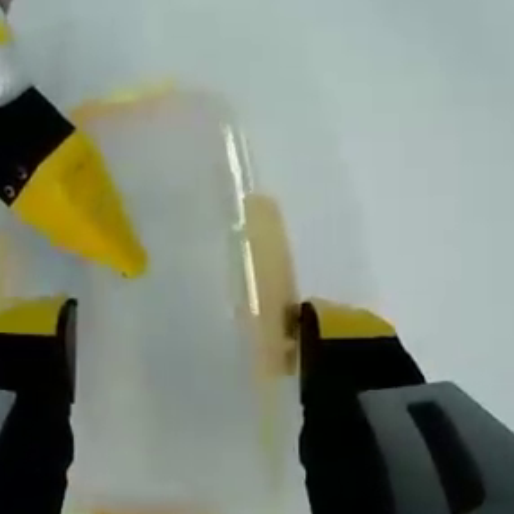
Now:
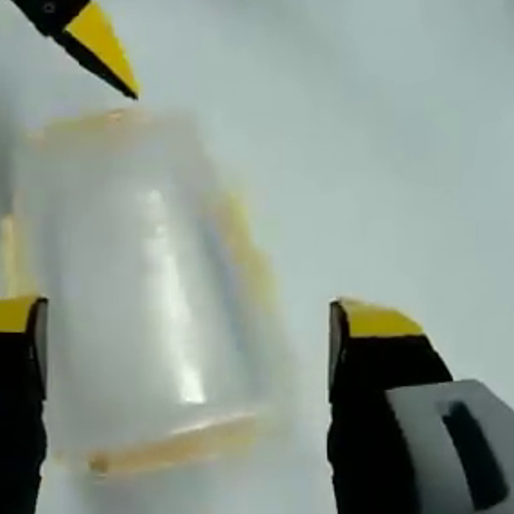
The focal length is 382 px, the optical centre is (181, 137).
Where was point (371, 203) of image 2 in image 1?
[467, 210]
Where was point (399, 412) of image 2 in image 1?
on the gripper
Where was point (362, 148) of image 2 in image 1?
[467, 124]
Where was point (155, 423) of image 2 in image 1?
[156, 444]
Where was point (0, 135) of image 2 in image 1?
hidden
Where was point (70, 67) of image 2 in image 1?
[119, 16]
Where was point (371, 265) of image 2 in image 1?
[448, 300]
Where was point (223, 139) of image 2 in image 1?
[287, 107]
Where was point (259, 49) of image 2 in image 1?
out of view
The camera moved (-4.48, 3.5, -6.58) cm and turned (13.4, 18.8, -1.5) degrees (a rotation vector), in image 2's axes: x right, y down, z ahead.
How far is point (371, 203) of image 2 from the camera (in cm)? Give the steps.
Same point in image 1: (467, 210)
Lens distortion: too large to triangulate
Depth by eye ≈ 25.4 cm
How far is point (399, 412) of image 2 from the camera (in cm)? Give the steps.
Same point in image 1: it moves with the camera, so can't triangulate
Depth by eye ≈ 4.6 cm
